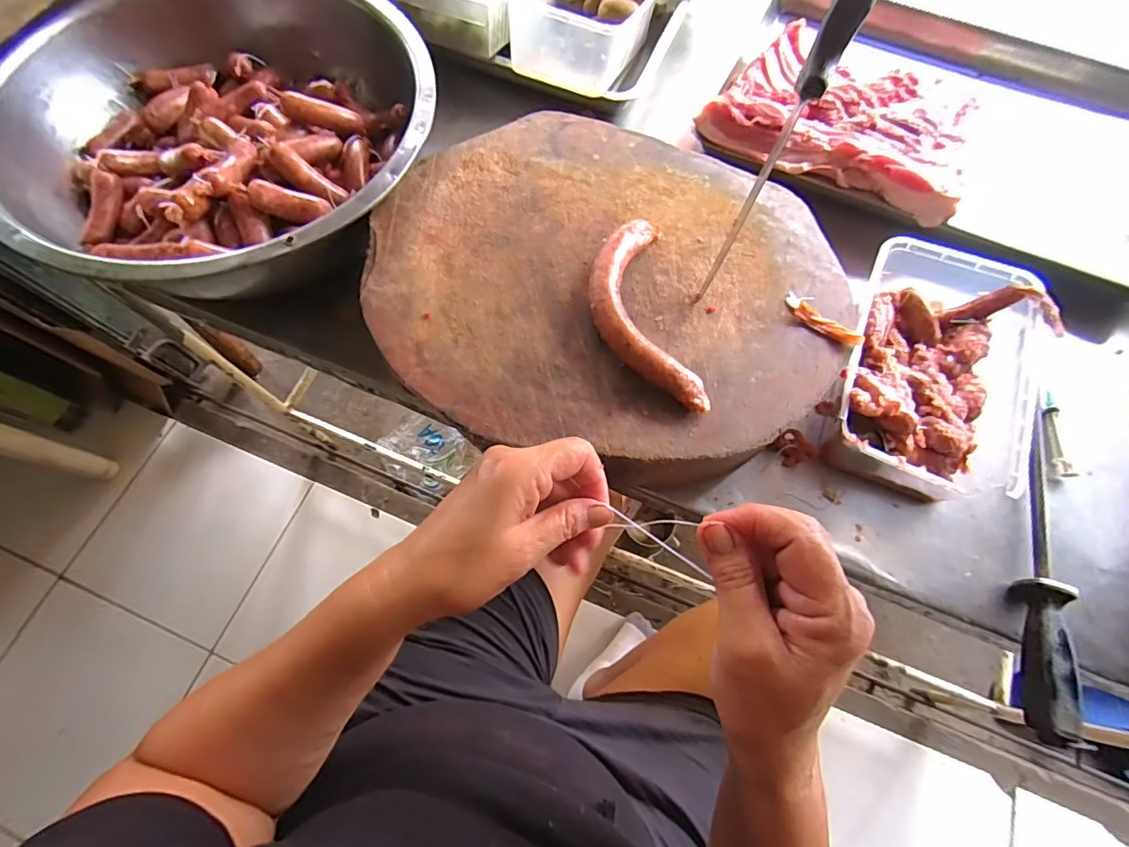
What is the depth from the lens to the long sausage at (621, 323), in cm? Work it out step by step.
Edges: (634, 219), (690, 410)
True span across the line of sight: about 18.2 cm
Span in the image = sqrt((690 - 634)^2 + (410 - 219)^2) = 199 px
Focal length: about 500 px
Distance from the camera = focal length * true span / span in the image = 500 * 18.2 / 199 = 45.7 cm
